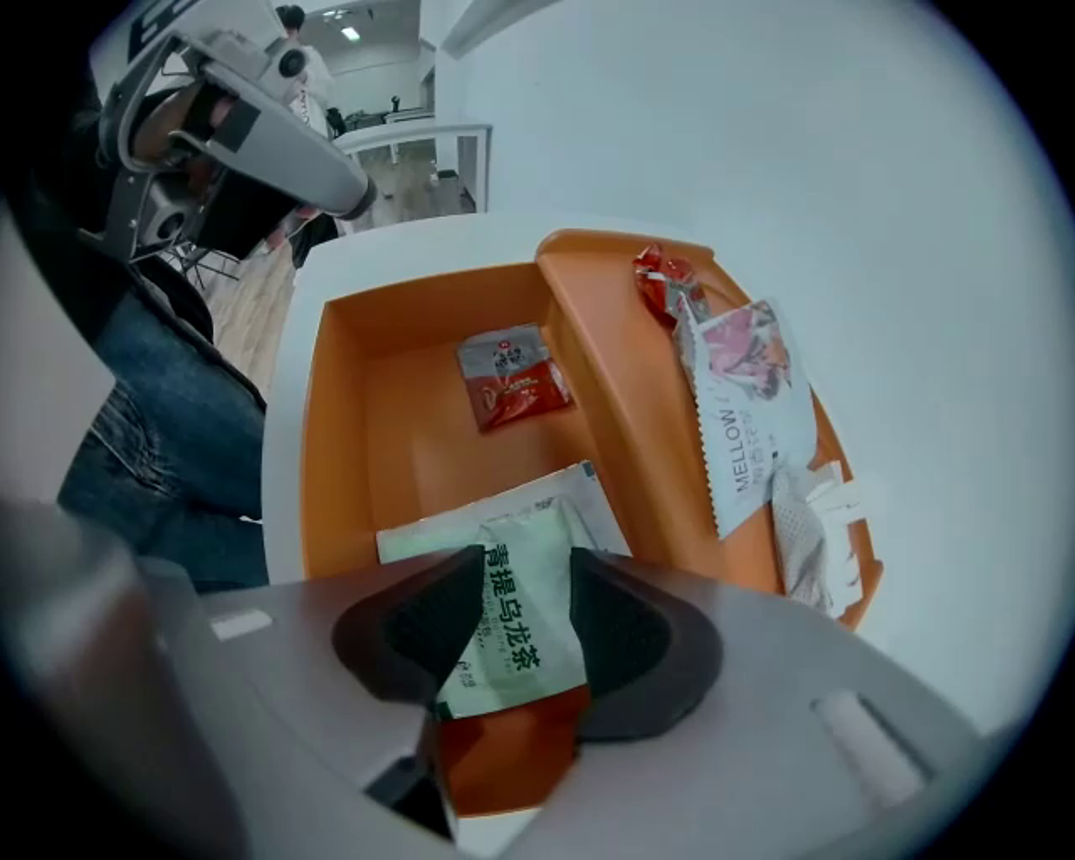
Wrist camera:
Let's figure out how wide the small red packet at (x=513, y=377) is. Tell me briefly.
=> Best guess: 57 mm.
How far from the camera would you say the orange tray is? Tell me briefly.
=> About 135 mm from the camera.
distance the small red packet at (x=513, y=377) and the white packet at (x=741, y=360)
Tell me briefly.
=> Estimated: 123 mm.
hey which is further back, the white packet at (x=741, y=360) or the small red packet at (x=513, y=377)
Answer in a sentence.
=> It's the small red packet.
